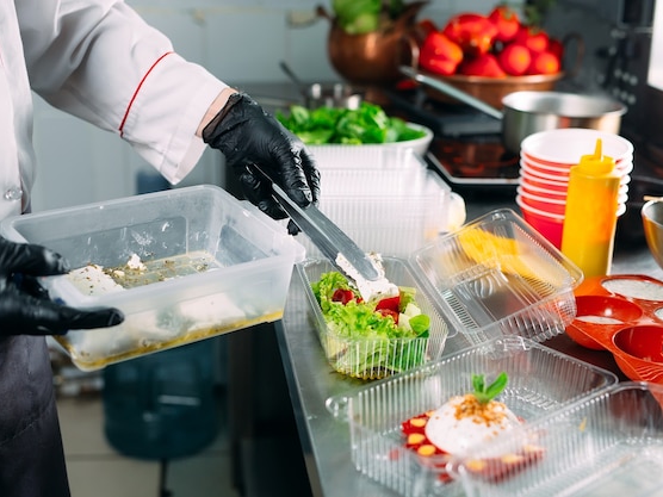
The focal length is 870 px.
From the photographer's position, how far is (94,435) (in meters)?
2.61

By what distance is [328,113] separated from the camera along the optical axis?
1989 mm

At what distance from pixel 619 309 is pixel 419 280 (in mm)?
282

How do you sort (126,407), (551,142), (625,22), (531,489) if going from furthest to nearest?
1. (126,407)
2. (625,22)
3. (551,142)
4. (531,489)

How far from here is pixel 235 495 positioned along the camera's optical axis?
245 cm

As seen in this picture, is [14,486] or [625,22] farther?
[625,22]

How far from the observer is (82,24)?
4.52ft

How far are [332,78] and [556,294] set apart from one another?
1.89 metres

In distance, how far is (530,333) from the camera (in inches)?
45.8

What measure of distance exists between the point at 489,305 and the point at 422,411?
0.31m

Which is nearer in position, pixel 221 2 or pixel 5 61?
pixel 5 61

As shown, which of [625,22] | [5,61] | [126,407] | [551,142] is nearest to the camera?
[5,61]

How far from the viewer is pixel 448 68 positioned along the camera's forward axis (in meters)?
2.20

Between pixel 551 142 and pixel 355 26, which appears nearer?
pixel 551 142

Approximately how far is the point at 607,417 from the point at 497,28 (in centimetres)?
151

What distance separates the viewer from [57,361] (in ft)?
9.01

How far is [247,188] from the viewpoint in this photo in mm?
1365

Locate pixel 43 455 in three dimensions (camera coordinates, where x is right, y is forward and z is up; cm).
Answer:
(-43, 129, -31)

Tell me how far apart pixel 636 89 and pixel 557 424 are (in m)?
1.43

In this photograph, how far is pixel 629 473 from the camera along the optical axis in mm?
932

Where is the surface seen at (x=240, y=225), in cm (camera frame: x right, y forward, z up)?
(-12, 118, 3)

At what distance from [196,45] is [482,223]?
5.47 feet

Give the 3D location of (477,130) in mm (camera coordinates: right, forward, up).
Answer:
(360, 2149, 291)
